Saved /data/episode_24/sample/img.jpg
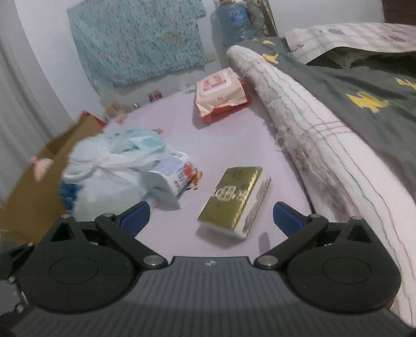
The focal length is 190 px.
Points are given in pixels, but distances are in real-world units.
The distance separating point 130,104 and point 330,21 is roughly 2.52 meters.
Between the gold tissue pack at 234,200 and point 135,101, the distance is 1.81 meters.
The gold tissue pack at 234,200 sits 0.19 meters from the camera.
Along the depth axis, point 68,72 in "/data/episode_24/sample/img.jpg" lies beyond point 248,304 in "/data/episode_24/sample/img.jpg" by 1.23 meters.
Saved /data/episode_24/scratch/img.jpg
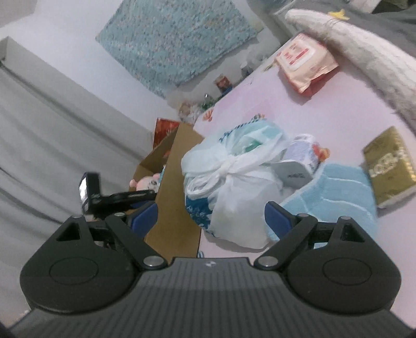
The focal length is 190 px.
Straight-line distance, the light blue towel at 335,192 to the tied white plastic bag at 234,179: 0.15 meters.
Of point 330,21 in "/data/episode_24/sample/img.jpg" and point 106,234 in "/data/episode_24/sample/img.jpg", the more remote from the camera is point 330,21 in "/data/episode_24/sample/img.jpg".
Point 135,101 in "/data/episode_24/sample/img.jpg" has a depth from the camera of 1.70 meters.
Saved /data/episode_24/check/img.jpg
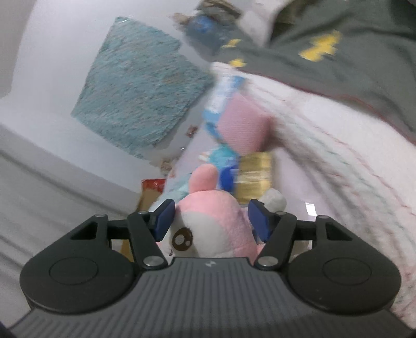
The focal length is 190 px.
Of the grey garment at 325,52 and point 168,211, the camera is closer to point 168,211.
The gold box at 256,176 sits 0.27 meters from the camera.
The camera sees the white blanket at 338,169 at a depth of 0.15 meters.
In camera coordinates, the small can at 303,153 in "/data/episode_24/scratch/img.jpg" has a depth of 0.25 meters.
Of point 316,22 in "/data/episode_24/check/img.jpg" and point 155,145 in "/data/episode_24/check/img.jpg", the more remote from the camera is point 155,145 in "/data/episode_24/check/img.jpg".
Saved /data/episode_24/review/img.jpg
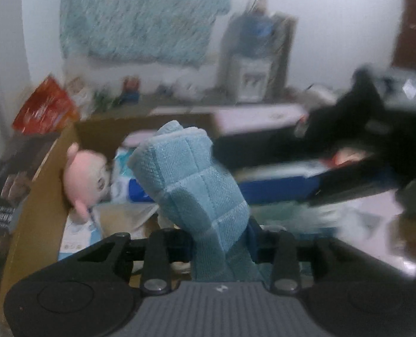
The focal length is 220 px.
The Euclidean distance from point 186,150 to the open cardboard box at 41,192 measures 0.25 meters.
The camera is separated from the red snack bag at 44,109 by 1.01 meters.
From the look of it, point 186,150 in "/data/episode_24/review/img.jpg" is 0.10 meters from the camera.
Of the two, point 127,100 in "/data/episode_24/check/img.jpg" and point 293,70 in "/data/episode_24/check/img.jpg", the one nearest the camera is point 293,70 in "/data/episode_24/check/img.jpg".
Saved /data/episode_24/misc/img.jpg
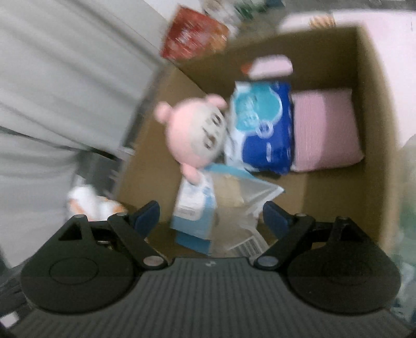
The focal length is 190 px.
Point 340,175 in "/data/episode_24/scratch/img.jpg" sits 0.22 meters from the camera.
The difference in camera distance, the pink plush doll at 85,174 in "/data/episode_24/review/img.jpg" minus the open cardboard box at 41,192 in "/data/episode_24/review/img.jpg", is 0.06 meters.
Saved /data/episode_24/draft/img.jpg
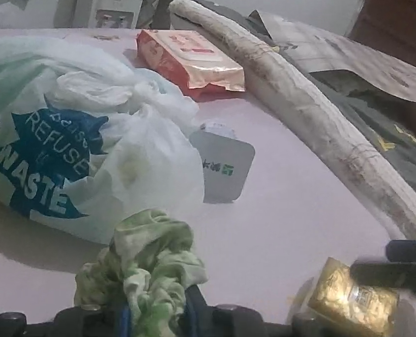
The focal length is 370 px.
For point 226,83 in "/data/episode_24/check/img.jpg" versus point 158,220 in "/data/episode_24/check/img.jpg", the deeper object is point 226,83 in "/data/episode_24/check/img.jpg".
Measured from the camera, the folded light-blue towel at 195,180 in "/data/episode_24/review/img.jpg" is 0.10 meters away.
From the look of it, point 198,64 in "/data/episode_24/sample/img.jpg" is 1.54 meters from the camera.
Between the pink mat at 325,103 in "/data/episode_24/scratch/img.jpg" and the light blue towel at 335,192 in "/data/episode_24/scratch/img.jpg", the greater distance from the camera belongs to the pink mat.
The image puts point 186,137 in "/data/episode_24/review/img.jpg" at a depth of 0.11 meters.
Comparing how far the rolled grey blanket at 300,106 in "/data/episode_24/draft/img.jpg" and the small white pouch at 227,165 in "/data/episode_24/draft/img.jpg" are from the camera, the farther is the rolled grey blanket.
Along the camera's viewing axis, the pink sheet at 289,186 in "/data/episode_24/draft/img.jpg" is 0.39 meters out.
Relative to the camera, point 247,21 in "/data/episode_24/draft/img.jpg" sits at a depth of 0.79 meters.
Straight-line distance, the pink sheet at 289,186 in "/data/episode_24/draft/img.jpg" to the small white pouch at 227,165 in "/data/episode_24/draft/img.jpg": 0.09 meters.
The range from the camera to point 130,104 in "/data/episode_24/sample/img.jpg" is 1.70 meters.
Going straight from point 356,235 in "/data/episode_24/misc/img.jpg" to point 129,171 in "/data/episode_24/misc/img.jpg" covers 0.30 meters.
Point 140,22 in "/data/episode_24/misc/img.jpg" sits 1.14 meters from the camera.
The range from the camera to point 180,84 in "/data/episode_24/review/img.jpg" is 1.59 meters.
